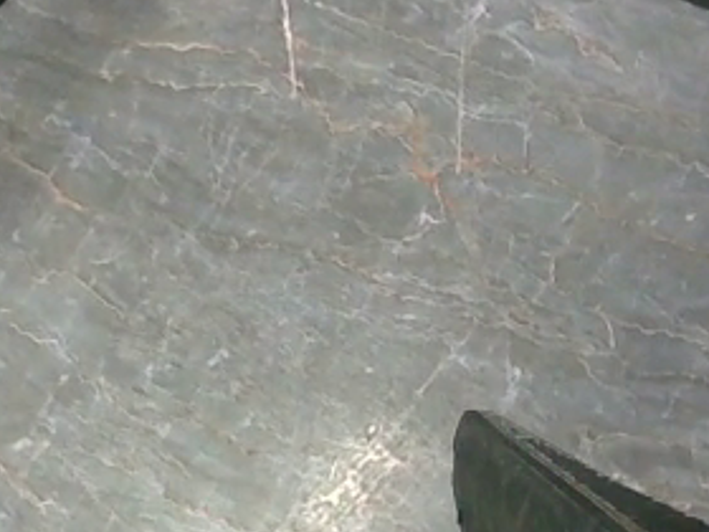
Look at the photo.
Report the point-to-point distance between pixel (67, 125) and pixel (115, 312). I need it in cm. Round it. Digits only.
11
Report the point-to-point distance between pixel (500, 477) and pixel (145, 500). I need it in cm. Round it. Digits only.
31
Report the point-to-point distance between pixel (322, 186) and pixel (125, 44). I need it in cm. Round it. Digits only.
15
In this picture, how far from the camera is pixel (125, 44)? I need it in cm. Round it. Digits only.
51
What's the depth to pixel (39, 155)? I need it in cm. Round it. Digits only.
50
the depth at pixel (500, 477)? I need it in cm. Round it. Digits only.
13
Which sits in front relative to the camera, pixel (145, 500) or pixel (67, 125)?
pixel (145, 500)
